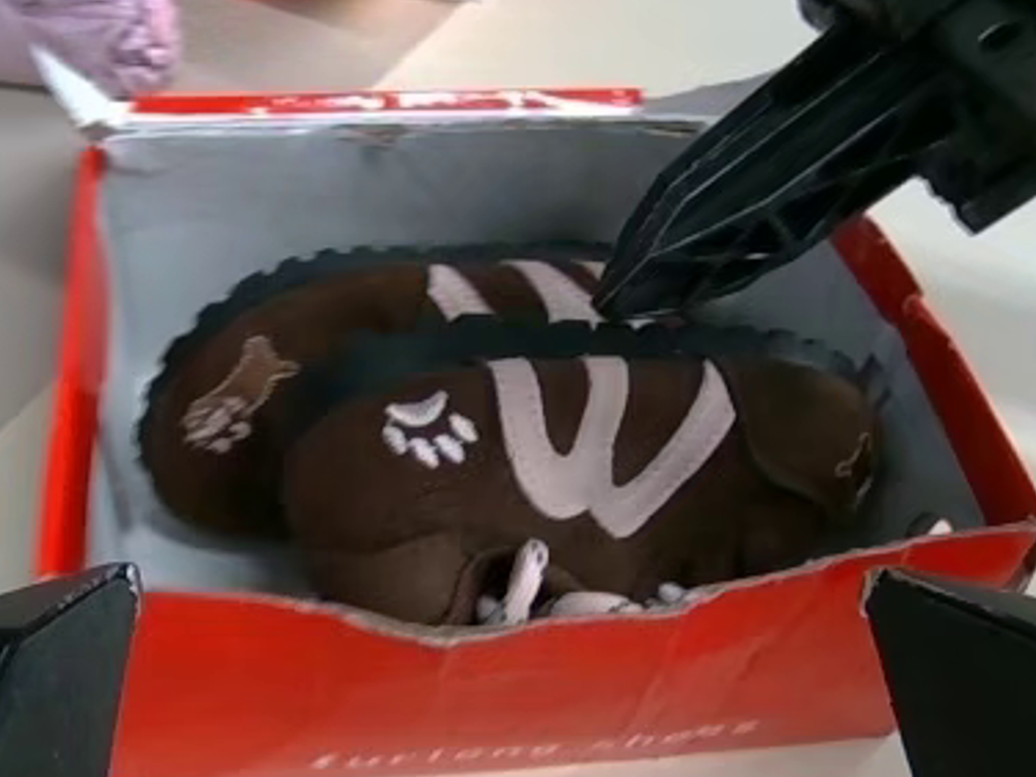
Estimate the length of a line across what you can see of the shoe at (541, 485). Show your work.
Actual size ~ 13.5 cm
Edge pixels: (286, 508), (876, 457)
Size in the image = sqrt((876 - 286)**2 + (508 - 457)**2) = 592 px
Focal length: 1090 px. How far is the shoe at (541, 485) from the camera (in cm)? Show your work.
Depth = focal length * actual size / size in the image = 1090 * 13.5 / 592 = 24.9 cm
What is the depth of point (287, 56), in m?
0.466
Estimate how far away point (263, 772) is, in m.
0.245
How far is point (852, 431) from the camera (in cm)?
24.3
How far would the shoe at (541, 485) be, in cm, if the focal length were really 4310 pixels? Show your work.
Depth = focal length * actual size / size in the image = 4310 * 13.5 / 592 = 98.3 cm
